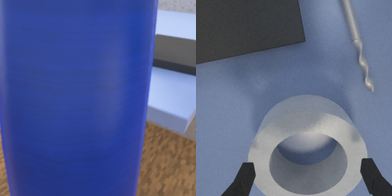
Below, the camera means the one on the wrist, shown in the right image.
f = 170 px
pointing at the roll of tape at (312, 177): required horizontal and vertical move Right: 0.6 centimeters, down: 5.7 centimeters
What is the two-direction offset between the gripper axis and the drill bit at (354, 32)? Right: 4.4 centimeters, up: 9.9 centimeters
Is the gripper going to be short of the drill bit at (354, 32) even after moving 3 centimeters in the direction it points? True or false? True
